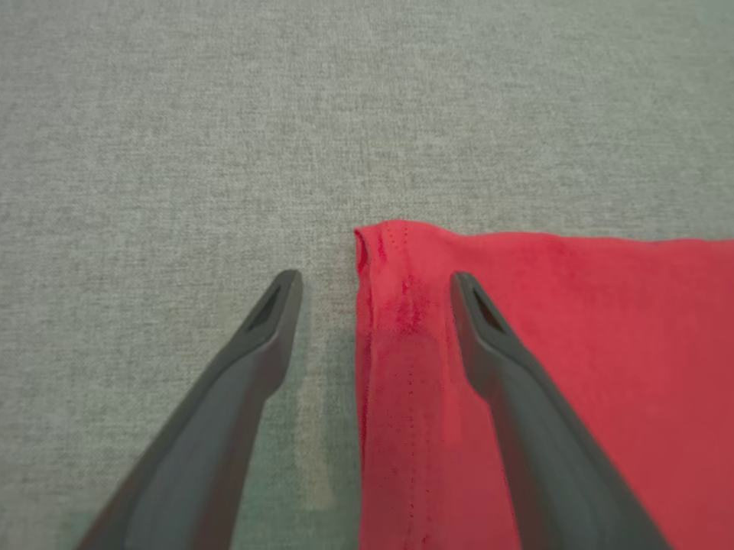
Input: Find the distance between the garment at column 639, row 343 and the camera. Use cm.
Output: 12 centimetres
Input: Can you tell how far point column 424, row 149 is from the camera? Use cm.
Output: 13 centimetres
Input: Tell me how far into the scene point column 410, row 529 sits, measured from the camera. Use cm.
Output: 10 centimetres
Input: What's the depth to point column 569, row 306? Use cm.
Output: 12 centimetres
